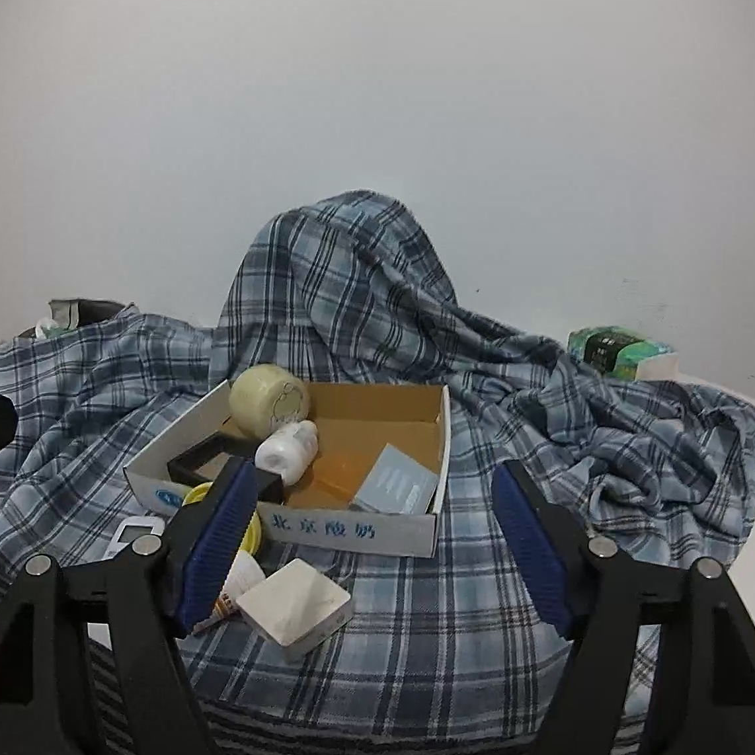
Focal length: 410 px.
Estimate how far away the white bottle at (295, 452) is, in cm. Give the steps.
Physical size ≈ 3.8 cm
Opposite edges: (271, 435), (311, 463)
Apparent size = √((311 - 271)² + (463 - 435)²) = 49 px
Depth = focal length × physical size / apparent size = 410 × 3.8 / 49 = 31.8 cm
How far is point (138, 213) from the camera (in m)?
0.572
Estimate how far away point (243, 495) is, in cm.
9.9
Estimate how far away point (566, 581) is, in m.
0.064
